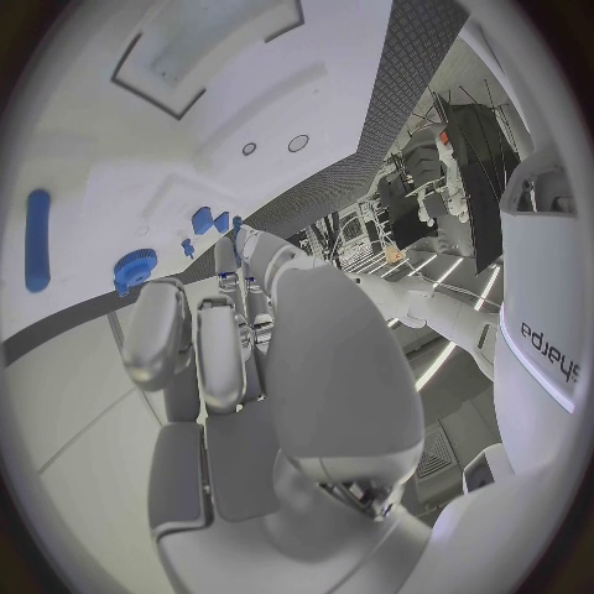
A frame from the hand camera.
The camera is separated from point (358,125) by 14.4 cm.
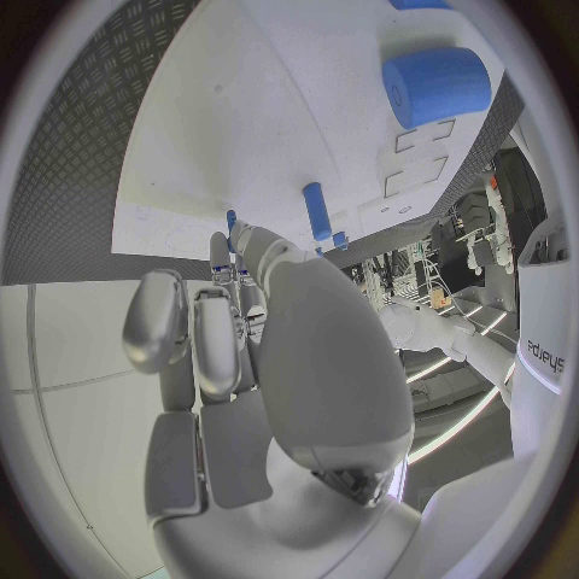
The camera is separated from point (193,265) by 26.0 cm.
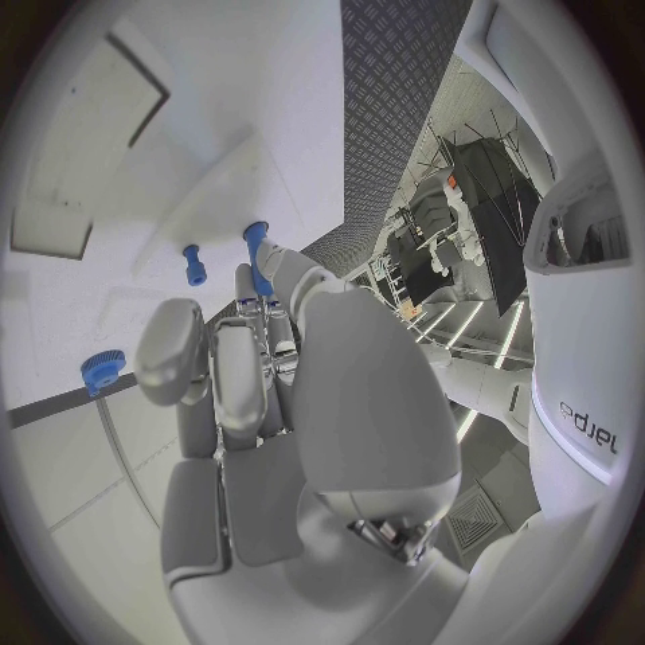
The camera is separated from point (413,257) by 225.1 cm.
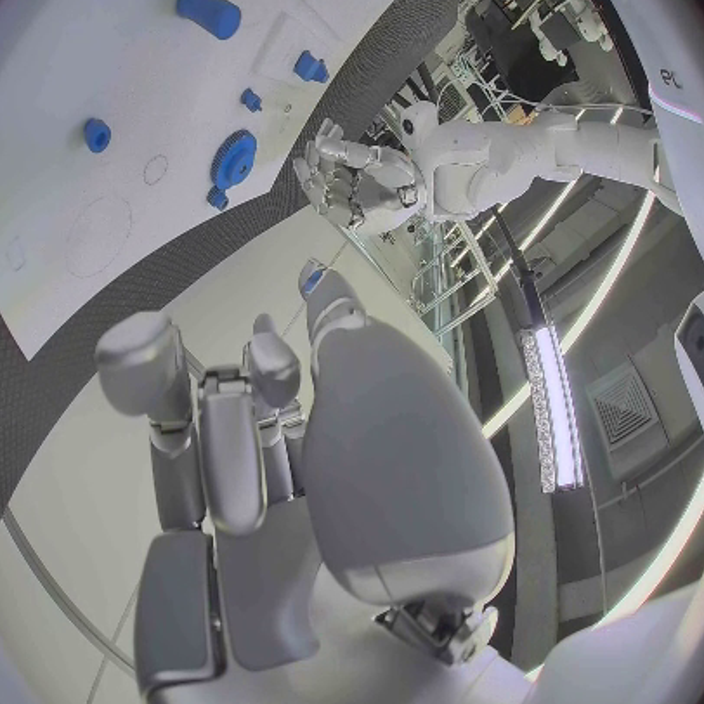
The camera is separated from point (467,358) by 238.0 cm.
